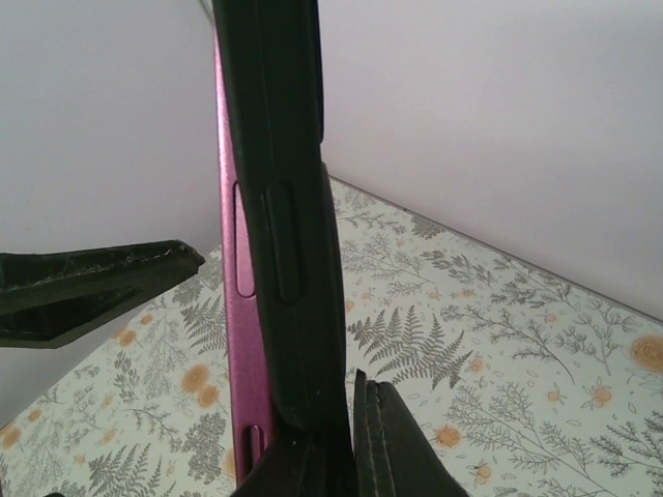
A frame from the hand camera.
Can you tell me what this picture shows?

A close-up of a long, thin dark object with a pinkish-purple strip along its side, held up in front of a surface patterned with ferns, sprigs and orange blooms, with plain pale walls behind.

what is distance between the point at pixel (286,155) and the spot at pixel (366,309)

521 mm

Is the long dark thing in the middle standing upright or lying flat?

It is upright, with a slight tilt.

